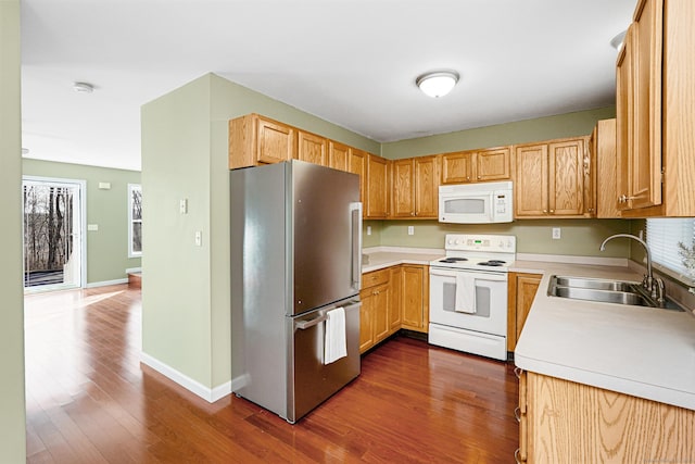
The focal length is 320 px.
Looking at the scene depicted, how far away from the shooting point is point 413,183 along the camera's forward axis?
398 centimetres

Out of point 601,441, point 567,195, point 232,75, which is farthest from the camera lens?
point 567,195

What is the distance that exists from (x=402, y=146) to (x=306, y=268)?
2.83 metres

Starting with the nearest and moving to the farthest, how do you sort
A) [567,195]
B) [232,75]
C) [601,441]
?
[601,441] → [232,75] → [567,195]

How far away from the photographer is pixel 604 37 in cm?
197

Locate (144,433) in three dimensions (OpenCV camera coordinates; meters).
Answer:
(-1.30, 1.29, 2.04)

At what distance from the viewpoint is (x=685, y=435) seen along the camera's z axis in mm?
922

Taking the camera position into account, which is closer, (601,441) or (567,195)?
(601,441)

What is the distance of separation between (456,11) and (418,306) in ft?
8.99

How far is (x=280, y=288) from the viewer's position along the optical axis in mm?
2162

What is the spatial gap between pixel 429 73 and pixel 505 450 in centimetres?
259

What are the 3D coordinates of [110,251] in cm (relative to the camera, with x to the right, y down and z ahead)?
(-489, 40, 653)

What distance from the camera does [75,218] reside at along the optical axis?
6109 millimetres

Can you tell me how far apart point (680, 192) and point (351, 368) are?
236 cm

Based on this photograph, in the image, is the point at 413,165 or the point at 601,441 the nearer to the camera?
the point at 601,441

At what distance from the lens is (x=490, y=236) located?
145 inches

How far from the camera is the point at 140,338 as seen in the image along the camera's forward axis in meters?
3.71

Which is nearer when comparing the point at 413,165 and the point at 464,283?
the point at 464,283

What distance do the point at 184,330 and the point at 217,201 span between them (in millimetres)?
1116

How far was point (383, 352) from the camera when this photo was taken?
10.8 ft

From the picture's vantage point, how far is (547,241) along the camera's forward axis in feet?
11.3

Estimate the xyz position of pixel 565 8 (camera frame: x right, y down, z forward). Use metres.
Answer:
(1.17, -1.21, 1.71)

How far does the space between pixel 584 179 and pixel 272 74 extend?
2.98 meters
